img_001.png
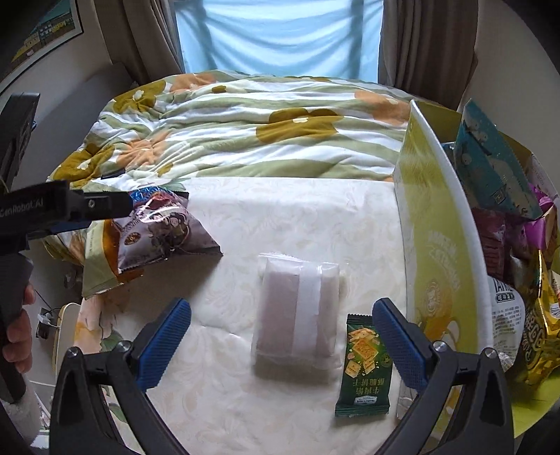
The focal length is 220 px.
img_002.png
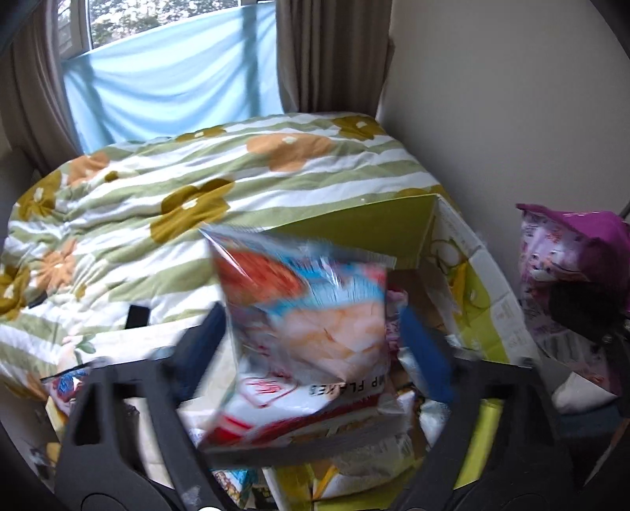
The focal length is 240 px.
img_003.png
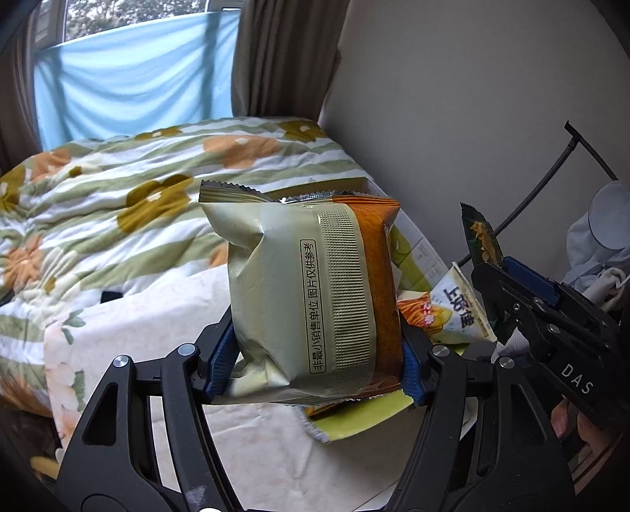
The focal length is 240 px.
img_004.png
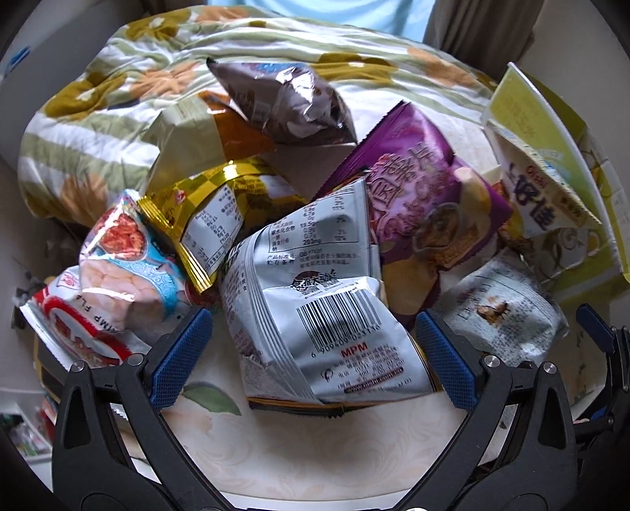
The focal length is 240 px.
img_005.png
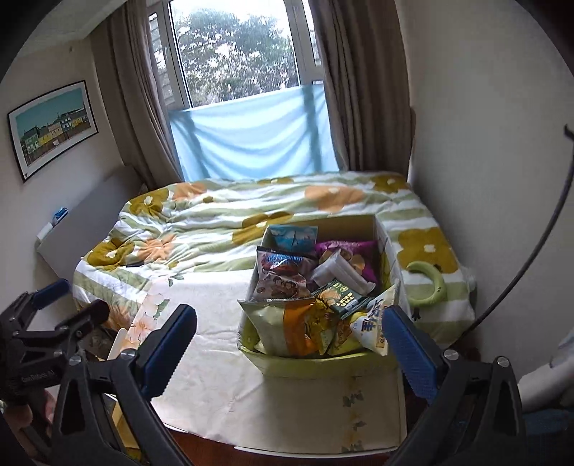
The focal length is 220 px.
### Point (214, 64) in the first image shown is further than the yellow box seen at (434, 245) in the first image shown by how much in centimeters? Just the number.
84.5

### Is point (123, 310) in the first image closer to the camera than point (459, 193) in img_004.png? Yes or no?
No

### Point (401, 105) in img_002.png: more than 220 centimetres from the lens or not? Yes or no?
No

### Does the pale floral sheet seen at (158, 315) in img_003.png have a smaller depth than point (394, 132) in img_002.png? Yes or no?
Yes

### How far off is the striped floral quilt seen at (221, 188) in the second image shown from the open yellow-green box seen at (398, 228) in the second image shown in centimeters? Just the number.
59.3

